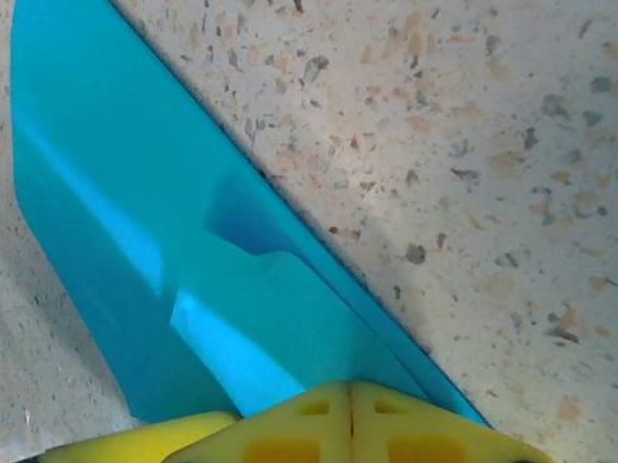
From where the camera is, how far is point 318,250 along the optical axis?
3.67 inches

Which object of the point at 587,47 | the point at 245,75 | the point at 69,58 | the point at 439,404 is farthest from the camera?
the point at 69,58

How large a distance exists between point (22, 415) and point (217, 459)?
0.222 metres

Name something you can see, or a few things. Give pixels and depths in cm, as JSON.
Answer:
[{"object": "speckled desk", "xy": [551, 141], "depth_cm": 6.3}]

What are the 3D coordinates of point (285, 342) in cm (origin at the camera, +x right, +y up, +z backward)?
(-0.5, -2.2, -10.3)

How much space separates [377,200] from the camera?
0.274ft

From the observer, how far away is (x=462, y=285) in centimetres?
7.5

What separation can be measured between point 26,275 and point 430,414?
0.612ft

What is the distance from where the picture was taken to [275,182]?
0.100 m

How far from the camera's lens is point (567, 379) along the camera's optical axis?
0.067 meters

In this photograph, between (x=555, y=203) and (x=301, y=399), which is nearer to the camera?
(x=555, y=203)

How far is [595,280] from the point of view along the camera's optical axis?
62mm

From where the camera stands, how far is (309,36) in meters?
0.088

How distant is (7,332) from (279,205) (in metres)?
0.200

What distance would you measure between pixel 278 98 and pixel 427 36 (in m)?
0.033

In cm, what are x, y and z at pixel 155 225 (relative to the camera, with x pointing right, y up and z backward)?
(-3.8, 0.2, -12.9)

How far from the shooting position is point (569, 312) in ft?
0.212

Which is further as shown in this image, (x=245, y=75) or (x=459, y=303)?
(x=245, y=75)
